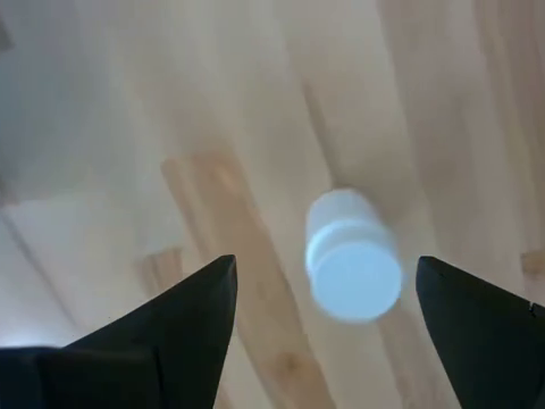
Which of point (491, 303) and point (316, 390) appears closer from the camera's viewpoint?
point (491, 303)

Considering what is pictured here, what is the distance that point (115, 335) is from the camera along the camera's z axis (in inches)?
2.46

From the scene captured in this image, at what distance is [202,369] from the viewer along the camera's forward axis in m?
0.078

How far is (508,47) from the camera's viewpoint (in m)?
0.180

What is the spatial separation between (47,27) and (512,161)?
0.256m

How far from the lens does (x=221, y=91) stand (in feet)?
0.644

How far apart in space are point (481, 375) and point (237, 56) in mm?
173

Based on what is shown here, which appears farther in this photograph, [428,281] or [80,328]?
[80,328]

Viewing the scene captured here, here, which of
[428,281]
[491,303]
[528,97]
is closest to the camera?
[491,303]

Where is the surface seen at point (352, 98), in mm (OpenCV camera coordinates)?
(43, -56, 193)

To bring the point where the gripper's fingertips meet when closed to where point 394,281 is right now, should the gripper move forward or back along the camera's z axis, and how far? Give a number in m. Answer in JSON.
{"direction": "forward", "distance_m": 0.035}

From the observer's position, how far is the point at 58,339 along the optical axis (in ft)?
0.822

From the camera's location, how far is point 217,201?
0.214 m

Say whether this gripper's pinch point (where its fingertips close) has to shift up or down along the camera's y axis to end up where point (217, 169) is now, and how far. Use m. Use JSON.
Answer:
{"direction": "up", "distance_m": 0.040}

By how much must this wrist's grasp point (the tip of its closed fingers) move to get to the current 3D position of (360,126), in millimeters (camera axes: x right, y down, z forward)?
(31, -62, 88)

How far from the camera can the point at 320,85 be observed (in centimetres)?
19.2

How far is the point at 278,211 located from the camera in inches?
8.42

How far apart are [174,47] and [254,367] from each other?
0.663 ft

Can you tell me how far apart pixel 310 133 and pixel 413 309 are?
12.8 cm

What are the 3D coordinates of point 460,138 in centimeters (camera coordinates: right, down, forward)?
(10.3, -3.6, 19.4)

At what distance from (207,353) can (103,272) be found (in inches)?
6.97

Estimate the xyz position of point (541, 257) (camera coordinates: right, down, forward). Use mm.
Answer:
(163, 32, 211)

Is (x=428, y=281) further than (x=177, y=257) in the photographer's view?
No

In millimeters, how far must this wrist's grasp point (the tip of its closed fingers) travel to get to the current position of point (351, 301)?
46

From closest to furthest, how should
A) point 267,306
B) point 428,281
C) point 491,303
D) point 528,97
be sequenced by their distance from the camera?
1. point 491,303
2. point 428,281
3. point 528,97
4. point 267,306

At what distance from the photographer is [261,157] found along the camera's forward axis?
205mm

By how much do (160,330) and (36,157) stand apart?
193 millimetres
